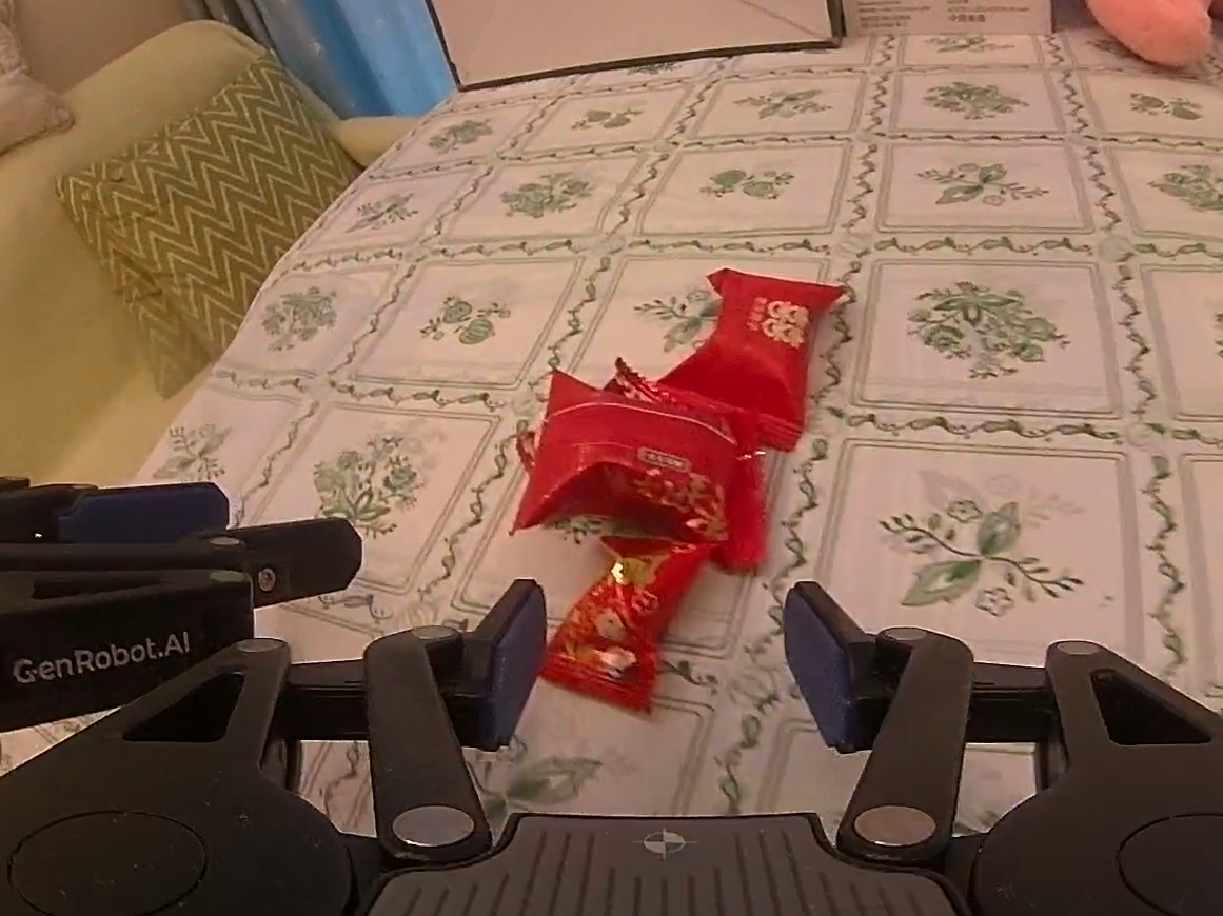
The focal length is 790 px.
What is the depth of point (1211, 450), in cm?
18.7
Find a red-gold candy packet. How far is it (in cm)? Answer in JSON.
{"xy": [603, 654], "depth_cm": 18.5}
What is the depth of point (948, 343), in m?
0.24
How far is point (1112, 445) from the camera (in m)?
0.20
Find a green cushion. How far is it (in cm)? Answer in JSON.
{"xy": [188, 216], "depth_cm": 93.1}
